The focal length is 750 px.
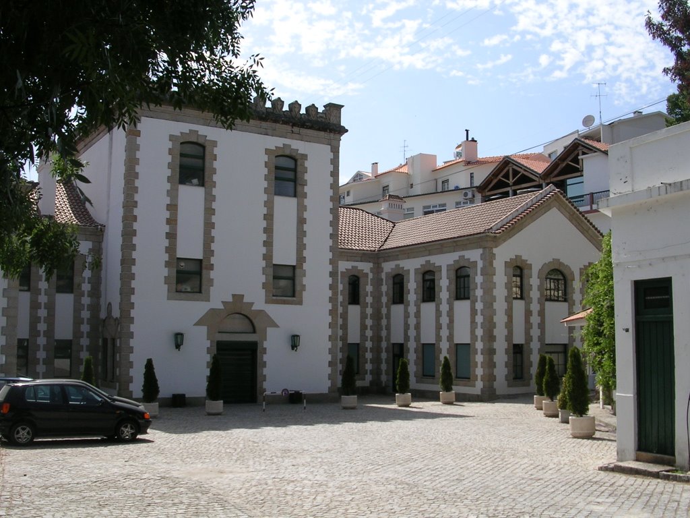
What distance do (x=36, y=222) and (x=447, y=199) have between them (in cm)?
5654

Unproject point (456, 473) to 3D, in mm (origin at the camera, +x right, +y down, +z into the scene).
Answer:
(2027, 3901, 13680)

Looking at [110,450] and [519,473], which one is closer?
[519,473]

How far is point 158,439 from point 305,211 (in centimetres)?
1415

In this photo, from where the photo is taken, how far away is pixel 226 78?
390 inches

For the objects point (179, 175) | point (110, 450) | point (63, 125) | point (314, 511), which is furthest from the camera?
point (179, 175)

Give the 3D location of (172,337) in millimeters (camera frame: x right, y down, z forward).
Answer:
(-6312, 2878, 27594)

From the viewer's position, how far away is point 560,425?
22141 mm

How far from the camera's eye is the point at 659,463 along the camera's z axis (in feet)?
44.4

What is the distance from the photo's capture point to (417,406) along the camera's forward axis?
29875 millimetres

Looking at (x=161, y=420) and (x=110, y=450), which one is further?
(x=161, y=420)

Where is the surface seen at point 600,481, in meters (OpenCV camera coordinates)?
(4.36, 3.80, 12.84)

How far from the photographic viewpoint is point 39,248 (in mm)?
10953

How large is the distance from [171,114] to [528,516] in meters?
22.2

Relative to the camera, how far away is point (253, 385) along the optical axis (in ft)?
96.6

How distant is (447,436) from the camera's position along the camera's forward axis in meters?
19.7

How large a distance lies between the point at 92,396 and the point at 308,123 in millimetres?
16759

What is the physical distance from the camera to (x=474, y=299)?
1287 inches

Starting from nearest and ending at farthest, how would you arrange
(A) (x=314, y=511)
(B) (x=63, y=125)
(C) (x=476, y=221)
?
(B) (x=63, y=125) → (A) (x=314, y=511) → (C) (x=476, y=221)

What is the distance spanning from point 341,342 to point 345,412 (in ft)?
33.8

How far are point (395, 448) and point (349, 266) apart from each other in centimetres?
2087

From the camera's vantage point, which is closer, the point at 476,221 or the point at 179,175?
the point at 179,175

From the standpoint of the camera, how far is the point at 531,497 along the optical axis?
1148 cm
